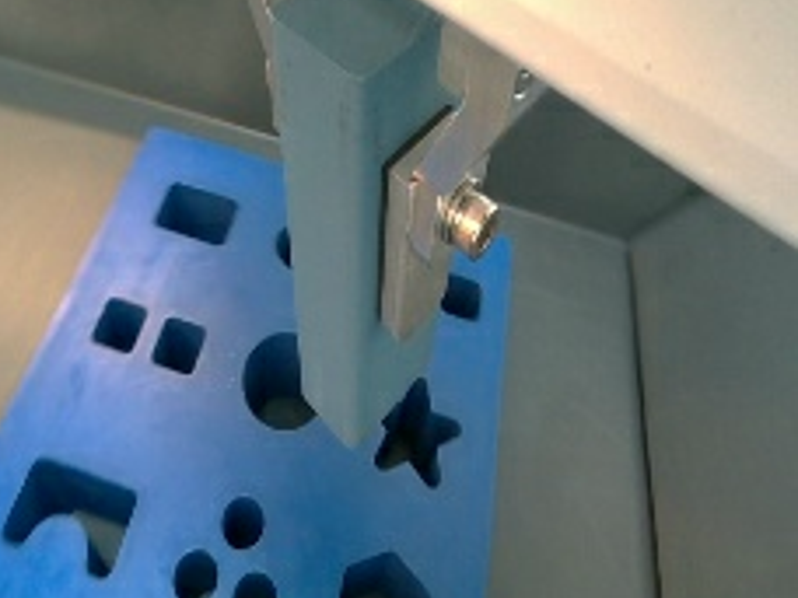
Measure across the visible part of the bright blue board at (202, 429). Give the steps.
True size ~ 22.6 cm
Endpoints: (32, 365), (487, 536)
Apparent size = sqrt((487 - 32)**2 + (536 - 365)**2) = 486 px
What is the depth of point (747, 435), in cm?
28.7
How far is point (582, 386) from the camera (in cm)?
34.7
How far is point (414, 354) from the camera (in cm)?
18.1
